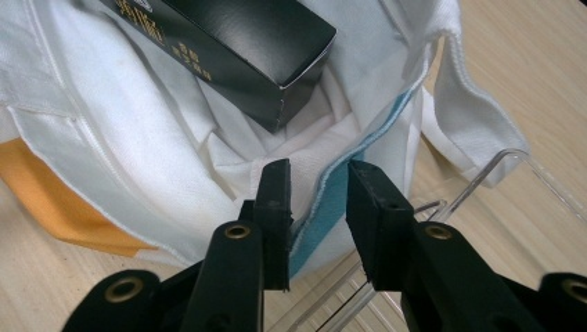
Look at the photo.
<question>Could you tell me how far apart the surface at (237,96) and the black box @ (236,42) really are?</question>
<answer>Close to 3.6cm.</answer>
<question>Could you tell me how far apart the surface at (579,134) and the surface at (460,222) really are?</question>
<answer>Close to 14.0cm.</answer>
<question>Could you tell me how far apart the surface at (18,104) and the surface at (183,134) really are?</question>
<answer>Close to 6.7cm.</answer>
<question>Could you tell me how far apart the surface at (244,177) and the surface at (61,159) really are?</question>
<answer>Close to 7.7cm.</answer>
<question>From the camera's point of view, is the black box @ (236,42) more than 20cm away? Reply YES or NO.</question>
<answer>NO</answer>
